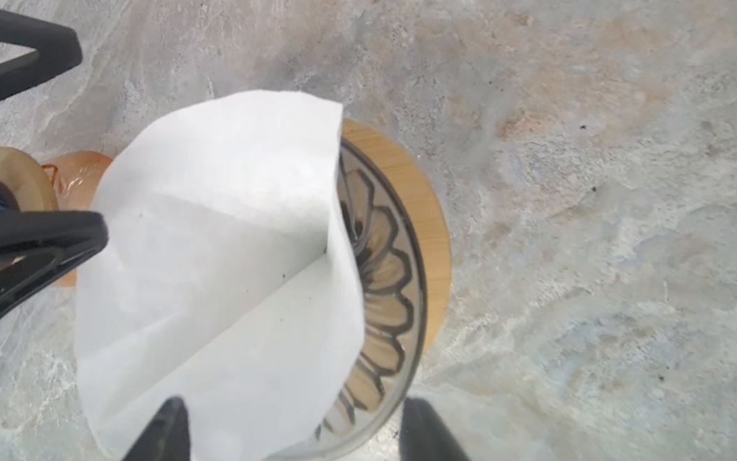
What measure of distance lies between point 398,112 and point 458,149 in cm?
4.5

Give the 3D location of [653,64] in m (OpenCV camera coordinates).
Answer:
(0.159, -0.090, 0.287)

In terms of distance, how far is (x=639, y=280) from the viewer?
30.3cm

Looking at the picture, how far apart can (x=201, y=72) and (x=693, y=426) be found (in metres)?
0.372

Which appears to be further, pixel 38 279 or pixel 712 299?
pixel 712 299

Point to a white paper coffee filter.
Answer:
(226, 259)

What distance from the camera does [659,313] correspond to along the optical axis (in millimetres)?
304

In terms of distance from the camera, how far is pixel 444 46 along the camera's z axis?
0.306m

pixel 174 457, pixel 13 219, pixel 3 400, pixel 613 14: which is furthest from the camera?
pixel 3 400

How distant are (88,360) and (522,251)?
24.7 cm

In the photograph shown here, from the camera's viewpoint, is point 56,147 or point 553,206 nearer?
point 553,206

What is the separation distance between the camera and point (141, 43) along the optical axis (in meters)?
0.351

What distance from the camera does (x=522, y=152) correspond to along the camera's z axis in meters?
0.306

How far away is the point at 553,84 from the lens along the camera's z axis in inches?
11.71

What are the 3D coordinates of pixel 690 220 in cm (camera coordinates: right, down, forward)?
(17.3, -0.8, 29.4)

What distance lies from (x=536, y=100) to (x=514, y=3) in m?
0.058

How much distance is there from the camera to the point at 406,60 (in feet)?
1.024

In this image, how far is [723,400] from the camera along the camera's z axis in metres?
0.304
